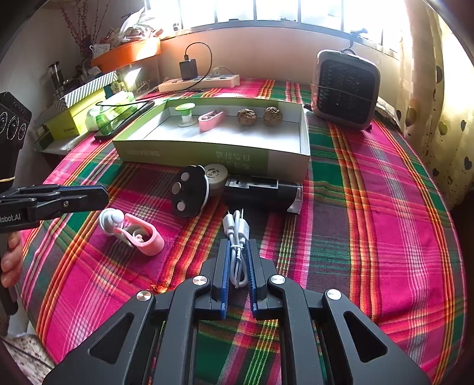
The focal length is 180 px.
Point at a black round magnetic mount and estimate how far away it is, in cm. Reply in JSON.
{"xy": [190, 187], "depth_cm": 15.2}
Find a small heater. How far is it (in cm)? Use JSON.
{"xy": [346, 80], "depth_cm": 20.2}
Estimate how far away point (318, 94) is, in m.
0.247
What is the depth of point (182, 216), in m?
0.151
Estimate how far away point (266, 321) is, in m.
0.098
